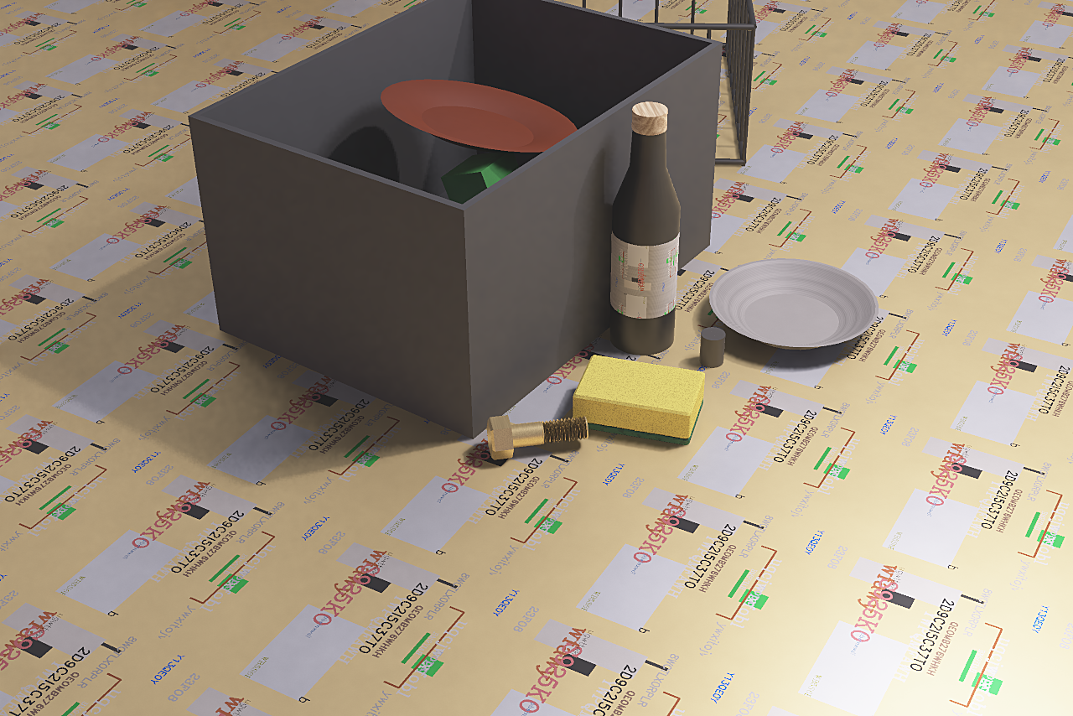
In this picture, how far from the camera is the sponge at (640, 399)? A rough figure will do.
129 centimeters
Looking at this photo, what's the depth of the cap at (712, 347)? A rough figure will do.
137 centimeters
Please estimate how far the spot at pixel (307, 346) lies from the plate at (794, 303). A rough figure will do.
46 centimeters
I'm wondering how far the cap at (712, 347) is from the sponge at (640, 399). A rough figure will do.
12 centimeters
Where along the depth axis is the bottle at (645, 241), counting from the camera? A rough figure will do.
133 centimeters
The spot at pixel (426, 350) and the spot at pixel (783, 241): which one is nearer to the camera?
The spot at pixel (426, 350)
